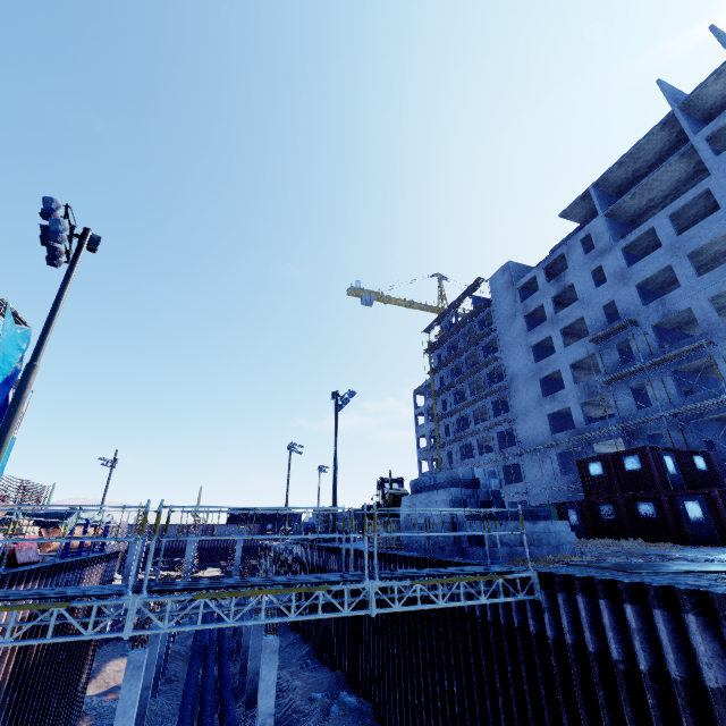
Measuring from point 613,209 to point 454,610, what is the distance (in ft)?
126

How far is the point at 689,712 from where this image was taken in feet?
17.8

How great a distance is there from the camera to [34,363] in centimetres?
1147

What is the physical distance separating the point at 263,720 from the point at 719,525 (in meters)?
22.3

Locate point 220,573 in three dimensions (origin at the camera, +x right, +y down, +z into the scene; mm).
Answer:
(-17501, 25869, 44625)

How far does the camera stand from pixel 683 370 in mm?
28953

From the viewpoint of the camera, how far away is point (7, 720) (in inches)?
399

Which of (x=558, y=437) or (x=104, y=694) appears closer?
(x=104, y=694)

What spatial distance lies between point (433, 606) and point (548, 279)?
44884 millimetres

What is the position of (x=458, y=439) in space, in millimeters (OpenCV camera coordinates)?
(13393, 10698, 50719)

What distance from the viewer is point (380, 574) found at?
25.0 ft

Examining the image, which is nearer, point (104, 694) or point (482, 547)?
point (482, 547)

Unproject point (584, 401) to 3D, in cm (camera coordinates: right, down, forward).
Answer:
(2087, 358, 3416)

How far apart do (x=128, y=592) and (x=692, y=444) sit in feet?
110

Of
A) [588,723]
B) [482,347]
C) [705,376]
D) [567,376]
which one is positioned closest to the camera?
[588,723]

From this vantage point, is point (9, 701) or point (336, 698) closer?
point (9, 701)

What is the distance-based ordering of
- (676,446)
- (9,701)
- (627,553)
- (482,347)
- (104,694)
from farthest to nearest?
1. (482,347)
2. (676,446)
3. (104,694)
4. (627,553)
5. (9,701)

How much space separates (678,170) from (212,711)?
48054mm

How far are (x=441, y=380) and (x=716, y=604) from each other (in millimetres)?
53182

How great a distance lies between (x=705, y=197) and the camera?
93.2 feet

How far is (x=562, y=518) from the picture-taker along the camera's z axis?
25656 mm

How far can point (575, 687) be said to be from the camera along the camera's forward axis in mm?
7141

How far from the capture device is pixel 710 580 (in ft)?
21.4
